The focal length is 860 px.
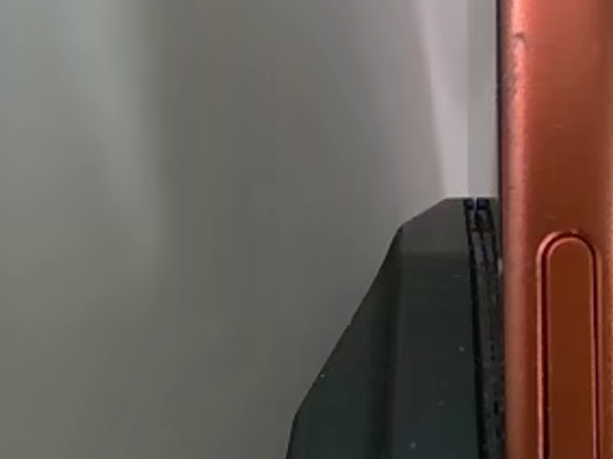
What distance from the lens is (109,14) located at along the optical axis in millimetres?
98

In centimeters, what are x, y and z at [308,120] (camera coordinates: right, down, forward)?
(0.0, -1.6, 12.1)

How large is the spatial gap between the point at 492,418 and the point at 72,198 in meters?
0.05

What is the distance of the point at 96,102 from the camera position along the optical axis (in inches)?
3.75

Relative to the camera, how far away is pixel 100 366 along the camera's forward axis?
90mm

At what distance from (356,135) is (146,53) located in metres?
0.04

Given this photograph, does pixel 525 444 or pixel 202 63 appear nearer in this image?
pixel 525 444

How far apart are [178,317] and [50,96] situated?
0.089 ft

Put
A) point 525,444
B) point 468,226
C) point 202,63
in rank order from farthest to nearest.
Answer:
point 202,63, point 468,226, point 525,444

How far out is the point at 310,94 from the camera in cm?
12.3

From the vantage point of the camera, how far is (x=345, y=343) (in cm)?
7.2

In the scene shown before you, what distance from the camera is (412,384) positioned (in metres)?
0.07

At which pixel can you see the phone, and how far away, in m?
[557,63], 0.059 m

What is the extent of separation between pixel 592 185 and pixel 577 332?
1.0 centimetres

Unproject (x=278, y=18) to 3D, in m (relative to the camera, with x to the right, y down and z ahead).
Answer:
(-0.004, -0.030, 0.120)

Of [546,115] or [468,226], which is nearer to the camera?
[546,115]

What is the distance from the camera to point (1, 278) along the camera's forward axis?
0.09 m

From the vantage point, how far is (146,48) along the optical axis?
0.10 metres
